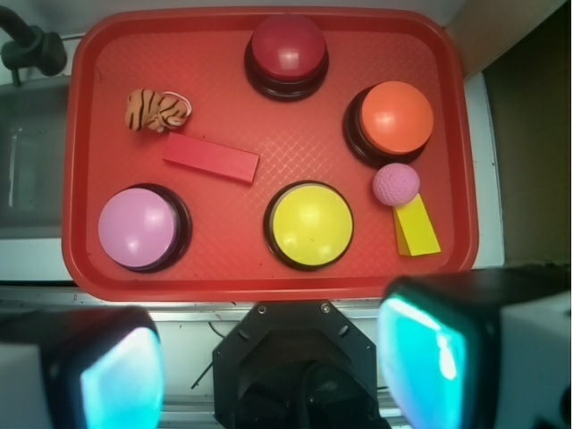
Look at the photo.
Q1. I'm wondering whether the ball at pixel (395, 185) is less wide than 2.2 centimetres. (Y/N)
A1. N

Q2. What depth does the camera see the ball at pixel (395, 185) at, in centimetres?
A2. 26.4

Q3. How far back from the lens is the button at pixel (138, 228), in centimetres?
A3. 25.6

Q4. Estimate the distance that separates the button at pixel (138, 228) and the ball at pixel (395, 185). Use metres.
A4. 0.231

